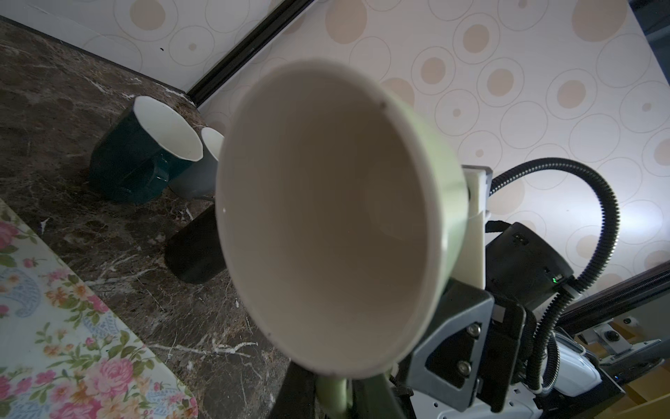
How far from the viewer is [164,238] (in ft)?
1.08

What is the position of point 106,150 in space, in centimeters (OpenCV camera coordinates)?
(-24.9, -6.0, 25.8)

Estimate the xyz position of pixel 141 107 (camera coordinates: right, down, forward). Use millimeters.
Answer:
(-208, -104, 255)

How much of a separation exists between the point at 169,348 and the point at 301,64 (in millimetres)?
323

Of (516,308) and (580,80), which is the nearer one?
(516,308)

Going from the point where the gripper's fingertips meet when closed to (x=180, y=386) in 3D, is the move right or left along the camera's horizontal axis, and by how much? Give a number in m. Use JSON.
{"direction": "left", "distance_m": 0.154}

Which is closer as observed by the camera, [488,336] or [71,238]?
[488,336]

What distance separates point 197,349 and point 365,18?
0.72 m

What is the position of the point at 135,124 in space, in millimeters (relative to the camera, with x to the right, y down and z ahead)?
(-204, -82, 243)

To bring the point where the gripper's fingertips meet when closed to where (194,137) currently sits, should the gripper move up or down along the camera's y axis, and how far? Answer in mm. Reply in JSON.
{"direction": "up", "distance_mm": 141}

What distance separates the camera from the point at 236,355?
13.01 inches

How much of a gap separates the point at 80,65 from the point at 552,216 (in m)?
0.99

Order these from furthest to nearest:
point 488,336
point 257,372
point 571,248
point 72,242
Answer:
point 571,248 → point 257,372 → point 72,242 → point 488,336

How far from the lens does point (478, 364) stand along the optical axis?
14.1 centimetres

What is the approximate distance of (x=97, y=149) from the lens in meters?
0.26

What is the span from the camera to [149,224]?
1.053 ft

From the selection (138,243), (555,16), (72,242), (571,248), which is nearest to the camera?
(72,242)

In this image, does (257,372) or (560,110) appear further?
(560,110)

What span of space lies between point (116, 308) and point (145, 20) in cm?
47.7

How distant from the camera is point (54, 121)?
11.17 inches

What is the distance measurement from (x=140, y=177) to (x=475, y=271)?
0.34 m

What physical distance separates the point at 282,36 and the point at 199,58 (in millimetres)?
213

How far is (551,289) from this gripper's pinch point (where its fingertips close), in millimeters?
220

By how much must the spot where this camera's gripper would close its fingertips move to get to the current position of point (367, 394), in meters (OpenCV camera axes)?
(0.010, -0.002, -0.030)

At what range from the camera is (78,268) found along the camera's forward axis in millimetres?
230

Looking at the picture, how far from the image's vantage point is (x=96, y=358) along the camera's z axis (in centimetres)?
20.6

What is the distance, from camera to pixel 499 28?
546 millimetres
